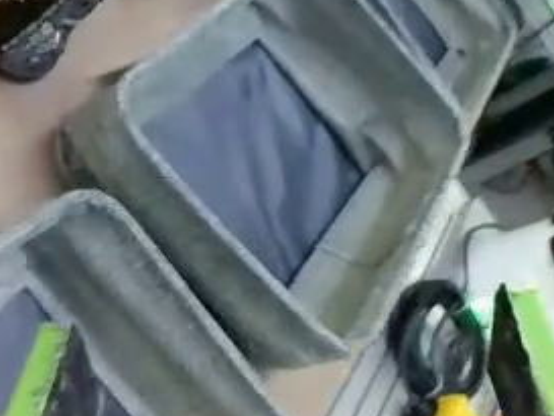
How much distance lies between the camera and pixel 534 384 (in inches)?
4.41

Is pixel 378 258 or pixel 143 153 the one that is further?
pixel 378 258

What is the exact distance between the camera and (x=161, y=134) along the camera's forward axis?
1.710 feet

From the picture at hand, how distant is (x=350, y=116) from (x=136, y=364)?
32.2 cm

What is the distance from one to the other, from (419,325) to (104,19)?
0.531 meters

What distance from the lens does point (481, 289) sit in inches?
37.05

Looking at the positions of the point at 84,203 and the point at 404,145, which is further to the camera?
the point at 404,145

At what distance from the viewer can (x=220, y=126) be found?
1.859 ft

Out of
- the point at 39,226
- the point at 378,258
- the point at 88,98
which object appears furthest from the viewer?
the point at 378,258

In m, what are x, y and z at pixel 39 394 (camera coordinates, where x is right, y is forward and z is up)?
(-0.039, 0.115, -0.031)

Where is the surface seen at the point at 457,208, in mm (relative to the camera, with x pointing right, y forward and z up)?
(261, 1044, -3)

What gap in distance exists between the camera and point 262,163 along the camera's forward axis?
0.588 metres

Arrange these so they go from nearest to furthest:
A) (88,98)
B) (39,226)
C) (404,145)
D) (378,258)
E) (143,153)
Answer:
(39,226), (143,153), (88,98), (378,258), (404,145)

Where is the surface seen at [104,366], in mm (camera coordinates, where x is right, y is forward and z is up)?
(-103, 430, -97)

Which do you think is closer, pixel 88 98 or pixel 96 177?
pixel 96 177

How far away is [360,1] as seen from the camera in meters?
0.596

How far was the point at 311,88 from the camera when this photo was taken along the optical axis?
2.125 ft

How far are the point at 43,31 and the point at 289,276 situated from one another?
26.2cm

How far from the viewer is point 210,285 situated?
43.5 centimetres

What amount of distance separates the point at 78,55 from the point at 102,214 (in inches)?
6.57

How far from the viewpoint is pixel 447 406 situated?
802 millimetres

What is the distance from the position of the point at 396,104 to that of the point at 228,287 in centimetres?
28.6

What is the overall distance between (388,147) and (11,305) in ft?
1.244
